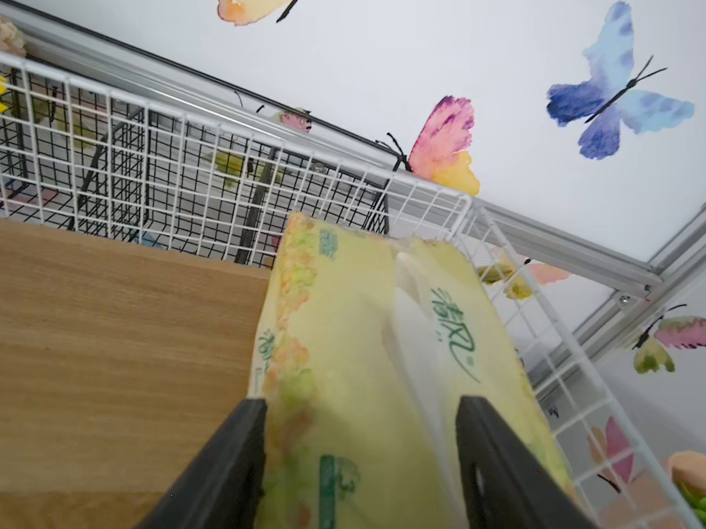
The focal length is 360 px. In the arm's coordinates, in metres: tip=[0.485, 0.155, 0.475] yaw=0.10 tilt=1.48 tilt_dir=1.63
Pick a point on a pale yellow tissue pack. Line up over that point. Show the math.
Pale yellow tissue pack: pixel (362, 406)
Spot straight below the gripper: (354, 423)
Gap right in the picture: about 0.000 m
Gap up in the picture: about 0.001 m
Picture right, in the arm's axes = (cos(yaw), sin(yaw)) = (cos(0.10), sin(0.10)) = (0.995, 0.100)
Picture up, in the arm's axes = (-sin(yaw), cos(yaw)) = (-0.100, 0.995)
Move = gap right * picture right + gap up * picture up = 0.000 * (0.995, 0.100) + 0.001 * (-0.100, 0.995) = (0.000, 0.001) m
Goal = tip + move = (0.485, 0.155) + (0.000, 0.001) = (0.485, 0.156) m
Distance to move = sqrt(0.000^2 + 0.001^2) = 0.001 m
Lined up to begin with (within 0.02 m)? 0.001 < 0.02, so yes
